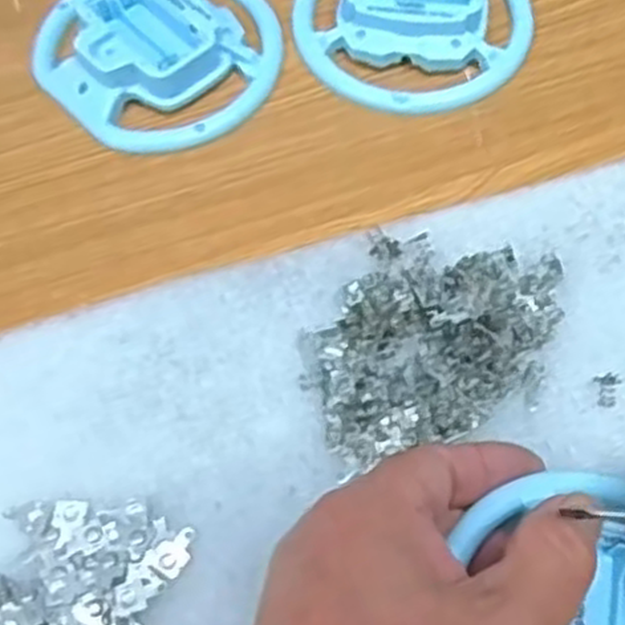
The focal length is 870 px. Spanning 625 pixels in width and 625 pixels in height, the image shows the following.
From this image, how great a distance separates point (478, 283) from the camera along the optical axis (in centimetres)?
31.5

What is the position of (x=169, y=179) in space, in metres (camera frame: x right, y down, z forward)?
(-0.058, -0.053, 0.366)

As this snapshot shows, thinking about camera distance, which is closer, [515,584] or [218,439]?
[515,584]

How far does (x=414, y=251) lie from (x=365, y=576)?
152mm

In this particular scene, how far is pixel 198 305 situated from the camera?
0.327 m

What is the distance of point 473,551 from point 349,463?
55 millimetres

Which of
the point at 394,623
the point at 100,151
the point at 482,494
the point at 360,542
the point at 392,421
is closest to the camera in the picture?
the point at 394,623

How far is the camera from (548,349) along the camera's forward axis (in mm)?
307

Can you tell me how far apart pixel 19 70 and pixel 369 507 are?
0.904 ft

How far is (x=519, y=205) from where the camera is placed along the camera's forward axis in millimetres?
340

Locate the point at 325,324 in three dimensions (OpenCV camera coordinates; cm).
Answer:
(0.5, 0.4, 31.6)

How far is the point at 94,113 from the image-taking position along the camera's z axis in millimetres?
379

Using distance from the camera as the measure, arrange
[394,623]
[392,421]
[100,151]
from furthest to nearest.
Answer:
[100,151], [392,421], [394,623]

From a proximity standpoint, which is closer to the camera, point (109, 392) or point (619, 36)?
point (109, 392)

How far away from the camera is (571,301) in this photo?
0.316 metres

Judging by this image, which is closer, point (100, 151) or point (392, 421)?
point (392, 421)

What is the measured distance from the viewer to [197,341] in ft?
1.050

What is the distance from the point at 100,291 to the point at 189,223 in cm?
4.4

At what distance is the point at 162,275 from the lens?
340 mm

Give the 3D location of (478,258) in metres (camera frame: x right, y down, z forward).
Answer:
(0.061, -0.020, 0.320)

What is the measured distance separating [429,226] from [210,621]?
6.49 inches

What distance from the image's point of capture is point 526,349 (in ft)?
1.005

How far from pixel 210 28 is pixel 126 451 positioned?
184 mm
